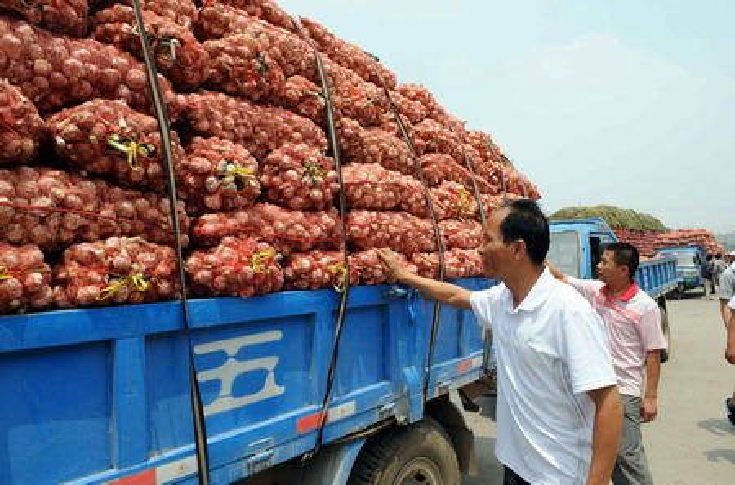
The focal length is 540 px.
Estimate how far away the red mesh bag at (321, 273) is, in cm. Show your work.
Edge pixels: (283, 270), (358, 272)
Physical size ~ 38.9 cm
Size in pixels = sqrt((358 - 283)**2 + (272 - 270)**2) = 75 px
Depth = focal length * physical size / size in pixels = 540 * 38.9 / 75 = 280.1 cm
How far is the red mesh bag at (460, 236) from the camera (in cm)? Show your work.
Edge pixels: (440, 234), (482, 234)
Physical size ~ 31.8 cm
Size in pixels = 482 - 440 = 42 px
Depth = focal length * physical size / size in pixels = 540 * 31.8 / 42 = 408.9 cm
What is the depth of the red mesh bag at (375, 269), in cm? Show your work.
Edge pixels: (358, 280), (417, 266)
Physical size ~ 35.1 cm
Size in pixels = sqrt((417 - 358)**2 + (280 - 266)**2) = 61 px
Depth = focal length * physical size / size in pixels = 540 * 35.1 / 61 = 310.7 cm
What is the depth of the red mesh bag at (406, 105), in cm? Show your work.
Edge pixels: (389, 92), (424, 119)
Physical size ~ 36.4 cm
Size in pixels = sqrt((424 - 389)**2 + (119 - 92)**2) = 44 px
Depth = focal length * physical size / size in pixels = 540 * 36.4 / 44 = 446.7 cm
